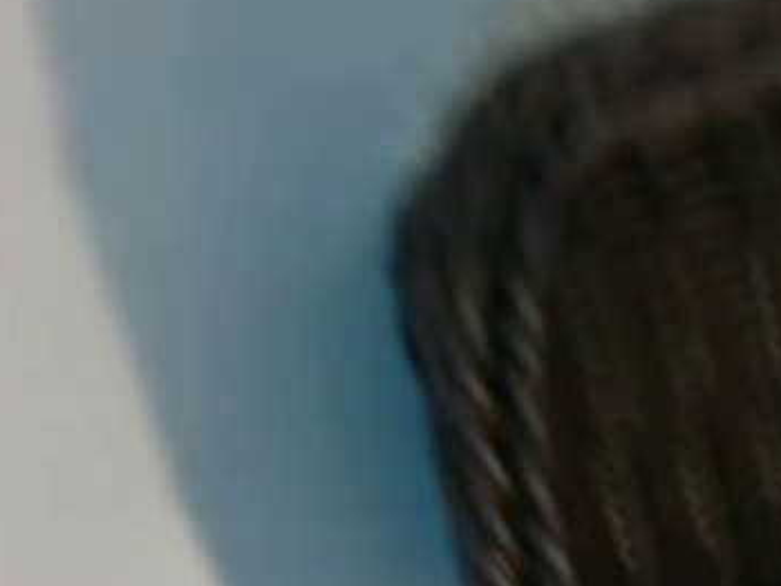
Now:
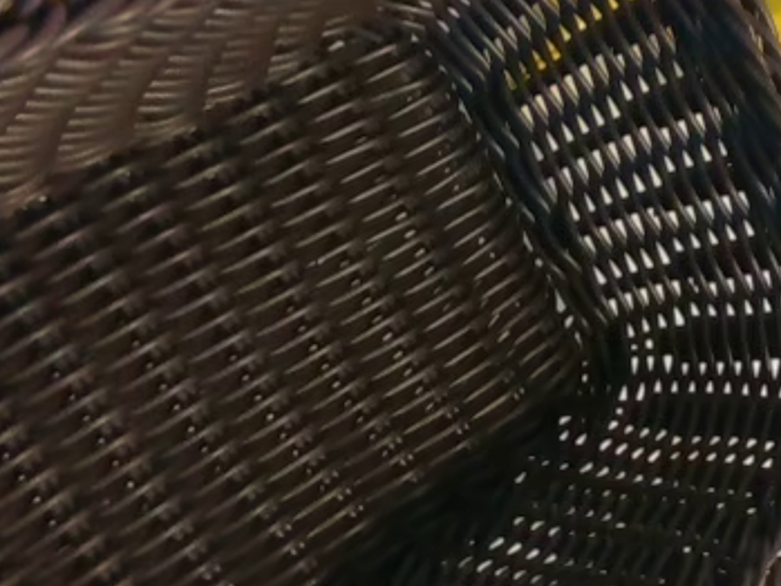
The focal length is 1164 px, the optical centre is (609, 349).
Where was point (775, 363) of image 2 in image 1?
out of view
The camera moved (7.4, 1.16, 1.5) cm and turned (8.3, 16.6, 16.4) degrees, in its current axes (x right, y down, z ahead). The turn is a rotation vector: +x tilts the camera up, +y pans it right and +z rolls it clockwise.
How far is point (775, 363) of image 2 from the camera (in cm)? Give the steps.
In image 1: out of view, so can't triangulate
Estimated depth ≈ 28.8 cm
